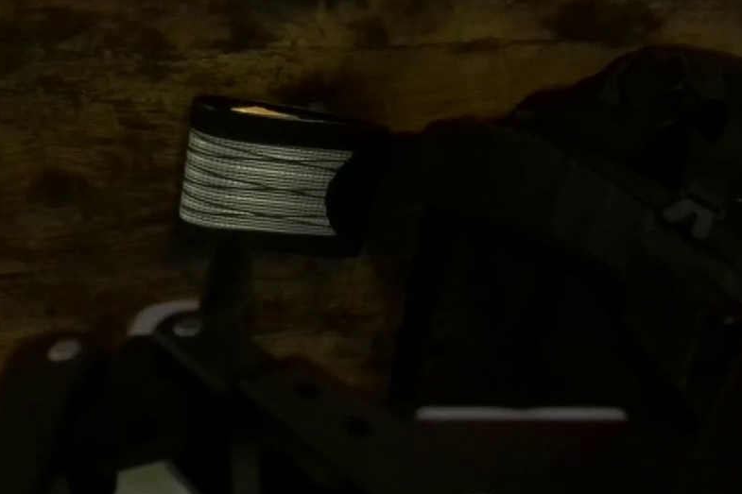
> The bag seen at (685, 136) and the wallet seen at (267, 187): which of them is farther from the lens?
the wallet
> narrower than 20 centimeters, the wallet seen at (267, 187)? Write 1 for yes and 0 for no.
1
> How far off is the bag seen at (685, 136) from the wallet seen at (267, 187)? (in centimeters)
22.8 centimeters
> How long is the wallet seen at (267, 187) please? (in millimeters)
117 millimeters
